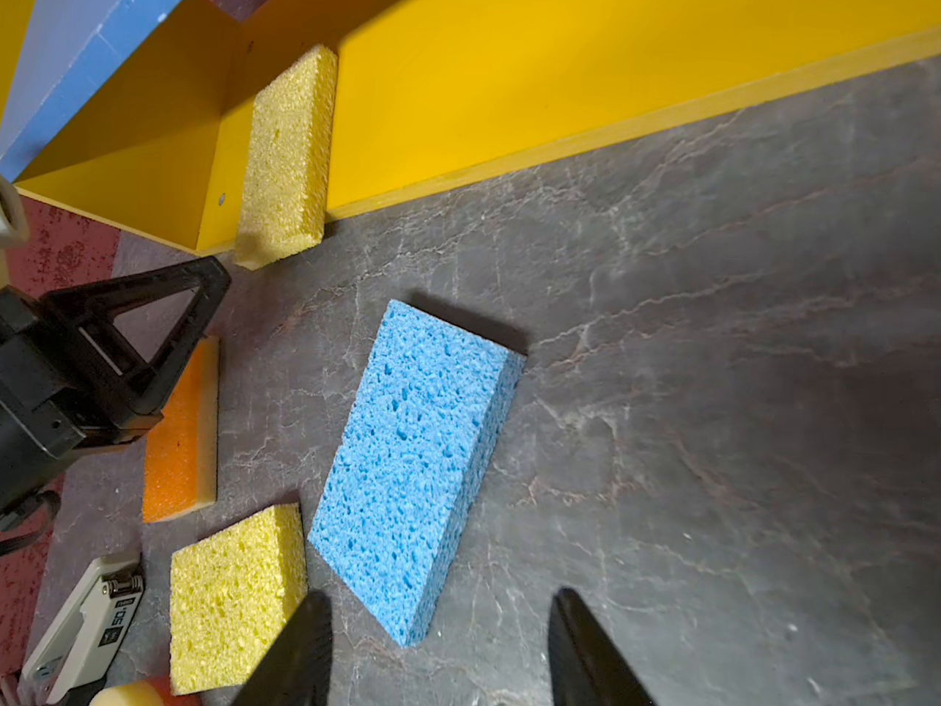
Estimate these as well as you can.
the blue sponge located at 434,397 observed depth - 0.213 m
sideways move to the orange sponge located at 179,468 - 0.172 m to the left
fingertips to the yellow sponge located at 292,122 - 0.294 m
depth at the orange sponge located at 179,468 - 0.334 m
